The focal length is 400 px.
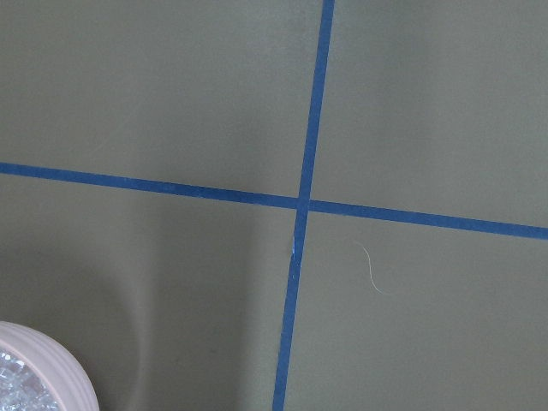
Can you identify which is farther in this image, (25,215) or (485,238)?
(25,215)

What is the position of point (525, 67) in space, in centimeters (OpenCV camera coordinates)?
(21.7, -11.9, 34.2)

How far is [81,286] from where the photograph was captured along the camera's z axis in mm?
359

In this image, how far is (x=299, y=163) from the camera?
0.351 metres

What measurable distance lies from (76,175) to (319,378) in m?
0.284

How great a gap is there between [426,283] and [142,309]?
0.252m

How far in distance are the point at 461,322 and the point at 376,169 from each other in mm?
151

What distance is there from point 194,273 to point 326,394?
0.514 ft

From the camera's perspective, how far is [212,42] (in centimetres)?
35.7

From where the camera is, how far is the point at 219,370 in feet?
1.151

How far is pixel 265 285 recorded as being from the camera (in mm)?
350

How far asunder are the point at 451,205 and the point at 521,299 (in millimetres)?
100

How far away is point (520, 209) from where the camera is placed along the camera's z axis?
341 mm

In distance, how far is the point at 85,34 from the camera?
36.4 cm

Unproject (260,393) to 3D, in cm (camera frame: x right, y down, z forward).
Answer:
(-1.3, 16.7, 34.8)

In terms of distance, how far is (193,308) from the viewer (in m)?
0.353

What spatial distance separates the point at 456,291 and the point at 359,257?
88 millimetres

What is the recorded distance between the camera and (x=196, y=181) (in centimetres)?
35.6

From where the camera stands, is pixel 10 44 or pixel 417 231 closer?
pixel 417 231

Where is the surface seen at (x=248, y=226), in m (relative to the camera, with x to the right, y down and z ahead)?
(-0.023, 0.020, 0.352)
